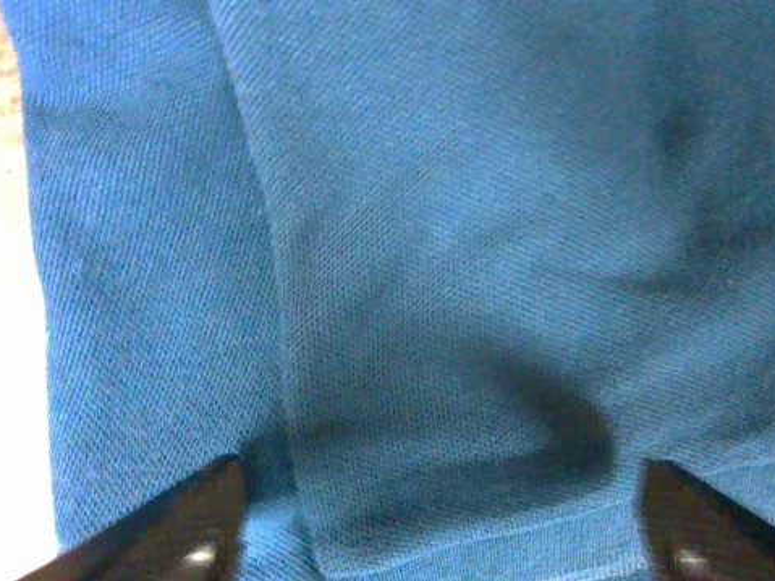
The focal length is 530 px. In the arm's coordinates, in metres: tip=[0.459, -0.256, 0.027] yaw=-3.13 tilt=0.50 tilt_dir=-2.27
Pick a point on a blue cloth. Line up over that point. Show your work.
Blue cloth: pixel (478, 250)
Spot straight below the gripper: (430, 456)
Gap right in the picture ≈ 0.010 m
Gap up in the picture ≈ 0.042 m
Picture right, in the arm's axes = (cos(yaw), sin(yaw)) = (cos(-3.13), sin(-3.13)) = (-1.000, -0.012)
Picture up, in the arm's axes = (-sin(yaw), cos(yaw)) = (0.012, -1.000)
Move = gap right × picture right + gap up × picture up = 0.010 × (-1.000, -0.012) + 0.042 × (0.012, -1.000) = (-0.009, -0.042) m
Target = tip + move = (0.459, -0.256) + (-0.009, -0.042) = (0.450, -0.298) m
Distance to move = √((-0.009)² + (-0.042)²) = 0.043 m
Lined up to begin with (within 0.02 m)? 0.043 ≥ 0.02, so no
